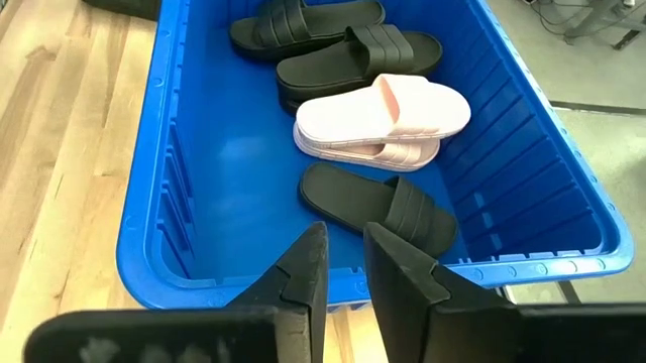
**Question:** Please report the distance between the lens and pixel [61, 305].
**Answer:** Estimated at 35.0 cm.

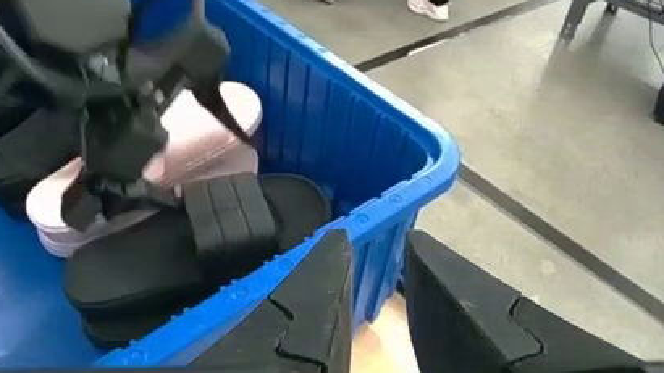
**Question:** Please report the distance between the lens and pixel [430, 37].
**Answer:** Estimated at 282.7 cm.

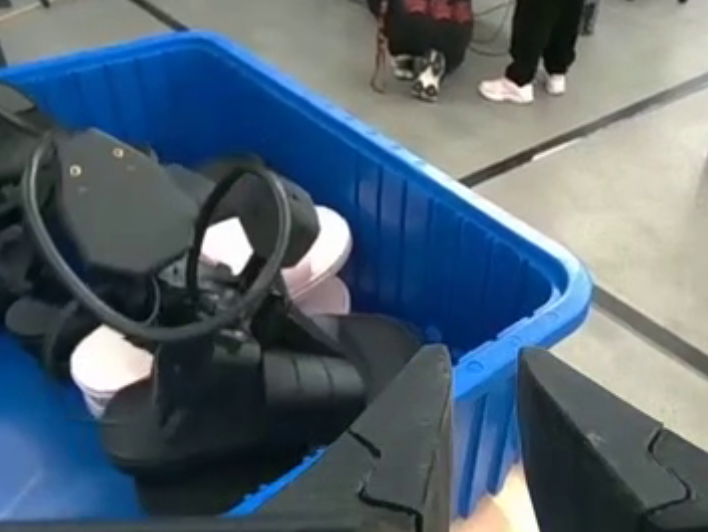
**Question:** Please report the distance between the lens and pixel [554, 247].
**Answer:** Estimated at 43.7 cm.

